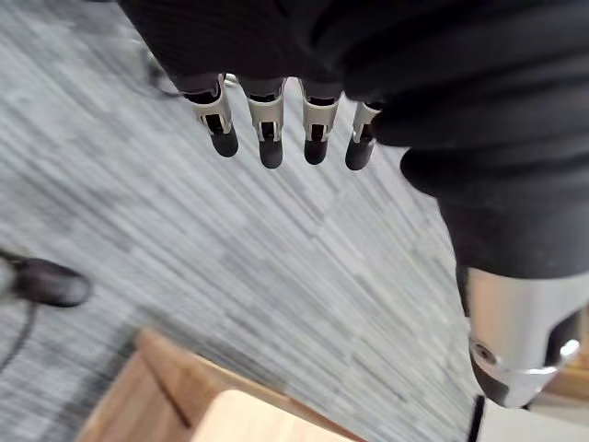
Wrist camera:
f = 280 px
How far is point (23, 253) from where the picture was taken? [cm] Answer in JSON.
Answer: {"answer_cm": 48.3}
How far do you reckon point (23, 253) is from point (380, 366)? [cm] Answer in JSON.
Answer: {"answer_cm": 108.8}
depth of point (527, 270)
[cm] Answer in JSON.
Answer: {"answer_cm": 8.6}
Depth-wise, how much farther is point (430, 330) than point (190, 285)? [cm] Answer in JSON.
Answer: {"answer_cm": 66.4}
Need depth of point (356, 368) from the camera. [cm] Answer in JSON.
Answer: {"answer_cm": 97.1}
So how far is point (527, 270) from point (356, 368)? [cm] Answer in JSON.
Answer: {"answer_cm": 101.6}
